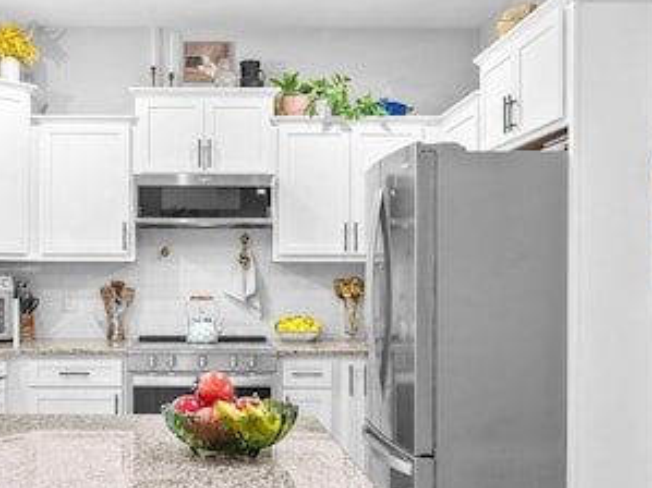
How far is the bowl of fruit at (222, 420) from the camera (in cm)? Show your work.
Endpoints: (174, 399), (276, 444)
Real size ≈ 22.4 cm
Size in pixels = √((276 - 174)² + (444 - 399)²) = 111 px
Focal length ≈ 860 px
Depth = focal length · real size / size in pixels = 860 · 22.4 / 111 = 173.5 cm
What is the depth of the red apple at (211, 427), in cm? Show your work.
Endpoints: (198, 409), (219, 448)
Real size ≈ 8.9 cm
Size in pixels = √((219 - 198)² + (448 - 409)²) = 44 px
Depth = focal length · real size / size in pixels = 860 · 8.9 / 44 = 174.0 cm
